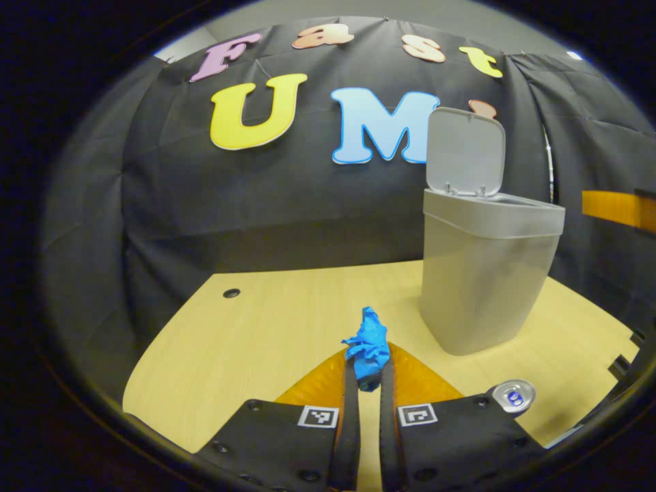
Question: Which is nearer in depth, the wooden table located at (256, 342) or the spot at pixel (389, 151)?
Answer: the wooden table located at (256, 342)

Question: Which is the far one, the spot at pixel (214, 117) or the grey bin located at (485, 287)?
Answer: the spot at pixel (214, 117)

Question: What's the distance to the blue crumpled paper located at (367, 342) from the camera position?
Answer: 12.0 centimeters

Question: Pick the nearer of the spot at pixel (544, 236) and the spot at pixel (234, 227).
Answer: the spot at pixel (544, 236)

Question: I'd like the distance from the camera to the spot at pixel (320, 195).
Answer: 68.0 centimeters

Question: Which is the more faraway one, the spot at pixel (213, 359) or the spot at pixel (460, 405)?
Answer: the spot at pixel (213, 359)

